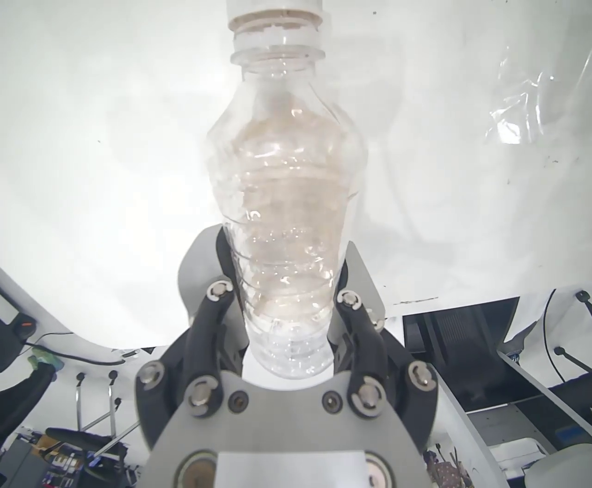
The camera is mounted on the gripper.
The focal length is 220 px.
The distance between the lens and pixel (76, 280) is 189 millimetres.
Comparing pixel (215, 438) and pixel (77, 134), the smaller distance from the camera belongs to pixel (215, 438).
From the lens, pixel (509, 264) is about 163 millimetres away.
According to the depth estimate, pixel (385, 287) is 180 millimetres from the camera.
